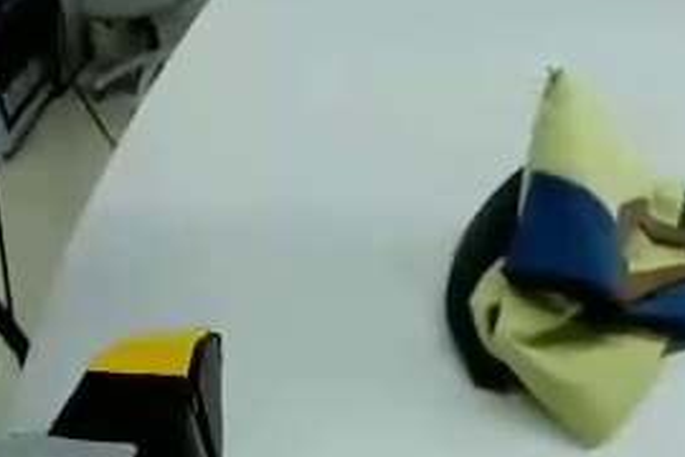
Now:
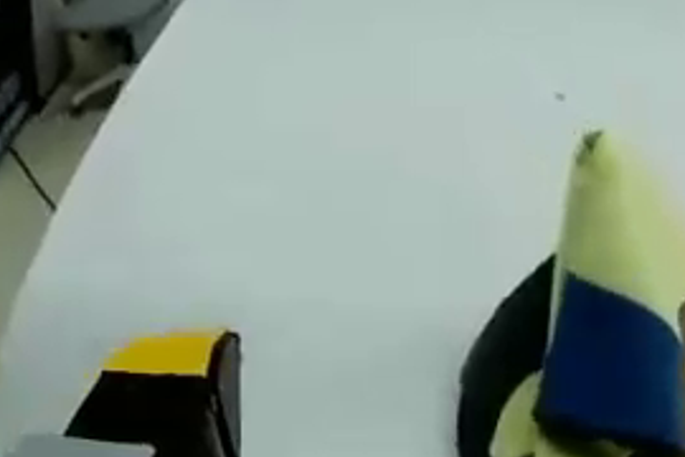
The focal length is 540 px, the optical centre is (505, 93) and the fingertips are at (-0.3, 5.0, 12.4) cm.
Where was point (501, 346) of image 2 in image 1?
[483, 232]
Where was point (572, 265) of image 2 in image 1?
[535, 165]
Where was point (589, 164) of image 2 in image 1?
[552, 95]
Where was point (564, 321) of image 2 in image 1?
[528, 205]
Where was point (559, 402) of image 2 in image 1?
[520, 255]
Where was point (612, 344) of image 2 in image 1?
[561, 214]
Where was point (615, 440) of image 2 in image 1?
[563, 291]
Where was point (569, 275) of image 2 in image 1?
[533, 173]
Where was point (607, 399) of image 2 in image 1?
[555, 252]
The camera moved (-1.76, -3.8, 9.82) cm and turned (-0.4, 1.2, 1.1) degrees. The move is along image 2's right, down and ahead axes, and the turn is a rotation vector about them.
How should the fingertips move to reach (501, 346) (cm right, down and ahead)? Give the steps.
In image 1: (483, 232)
Lens distortion: too large to triangulate
Depth ~ 24.9 cm
Right of the camera ~ -0.2 cm
Down from the camera ~ 12.6 cm
Offset = (right, down, depth) - fingertips = (-0.2, 12.6, 24.9) - (-0.3, 5.0, 12.4) = (0.1, 7.6, 12.5) cm
Would closing now pinch that exact spot? no
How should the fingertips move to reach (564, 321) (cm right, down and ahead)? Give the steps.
In image 1: (528, 205)
Lens distortion: too large to triangulate
Depth ~ 21.8 cm
Right of the camera ~ 2.5 cm
Down from the camera ~ 9.8 cm
Offset = (right, down, depth) - fingertips = (2.5, 9.8, 21.8) - (-0.3, 5.0, 12.4) = (2.8, 4.8, 9.4) cm
Would closing now pinch that exact spot? no
